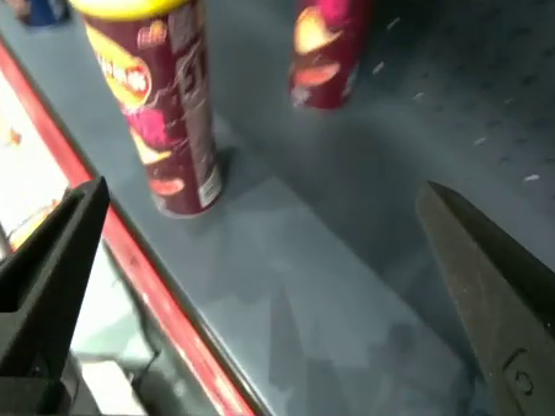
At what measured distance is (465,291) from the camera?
0.103 meters

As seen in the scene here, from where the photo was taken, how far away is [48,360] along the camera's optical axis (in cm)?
7.8

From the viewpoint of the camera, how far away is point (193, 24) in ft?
0.653

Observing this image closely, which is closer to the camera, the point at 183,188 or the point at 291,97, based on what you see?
the point at 183,188

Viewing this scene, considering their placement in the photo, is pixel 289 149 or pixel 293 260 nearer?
pixel 293 260

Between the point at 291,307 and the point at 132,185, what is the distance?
7.38 inches

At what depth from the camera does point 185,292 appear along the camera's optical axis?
32.8 centimetres

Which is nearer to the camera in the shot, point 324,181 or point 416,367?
point 416,367

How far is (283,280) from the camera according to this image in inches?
13.34

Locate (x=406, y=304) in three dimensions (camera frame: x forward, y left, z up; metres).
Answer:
(0.335, -0.103, -0.078)

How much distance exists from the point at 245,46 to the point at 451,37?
0.226 meters

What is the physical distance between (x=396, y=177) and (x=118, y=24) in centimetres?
29.2

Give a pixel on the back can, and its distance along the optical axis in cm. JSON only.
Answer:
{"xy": [330, 38], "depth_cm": 35.8}

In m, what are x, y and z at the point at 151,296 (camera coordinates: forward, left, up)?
(0.342, 0.110, -0.077)

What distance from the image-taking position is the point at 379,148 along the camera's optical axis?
1.357ft

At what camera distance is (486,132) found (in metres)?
0.400

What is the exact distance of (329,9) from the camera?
0.333 metres

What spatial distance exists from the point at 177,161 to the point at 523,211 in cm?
31.5
